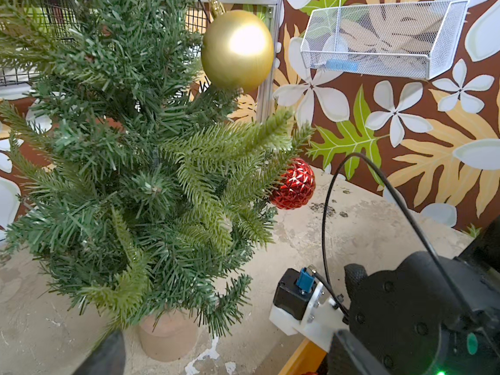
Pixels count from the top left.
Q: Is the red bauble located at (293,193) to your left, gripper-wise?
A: No.
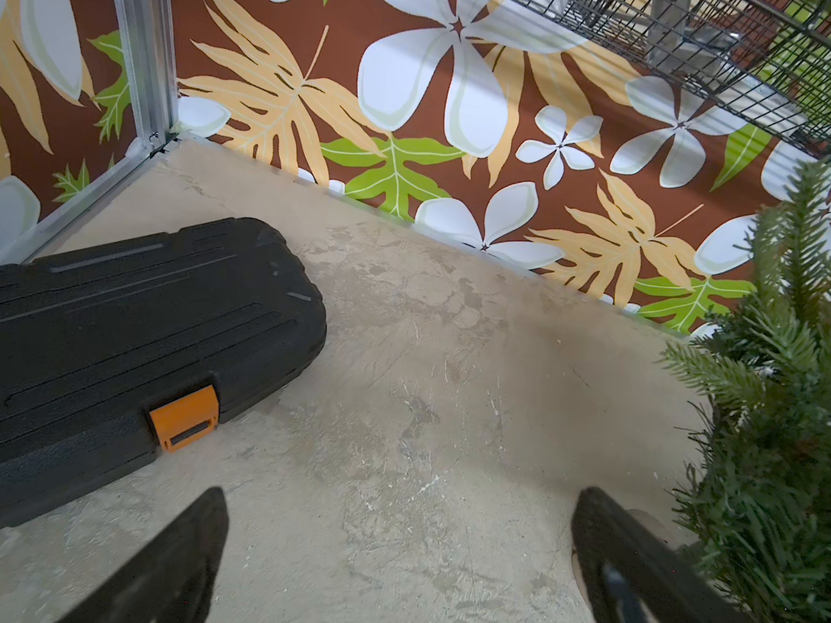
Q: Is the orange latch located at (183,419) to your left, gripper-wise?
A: Yes.
